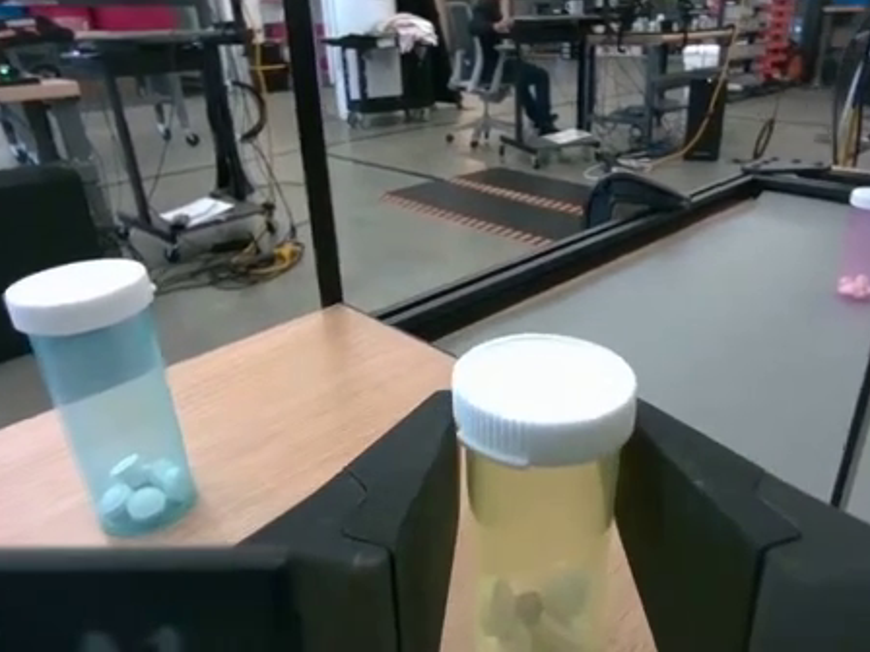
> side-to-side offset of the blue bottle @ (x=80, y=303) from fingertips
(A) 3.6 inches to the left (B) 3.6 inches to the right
(A) 3.6 inches to the left
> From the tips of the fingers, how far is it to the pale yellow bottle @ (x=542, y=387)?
0.8 inches.
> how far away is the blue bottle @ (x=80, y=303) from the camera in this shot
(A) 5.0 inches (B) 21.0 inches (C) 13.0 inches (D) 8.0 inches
(A) 5.0 inches
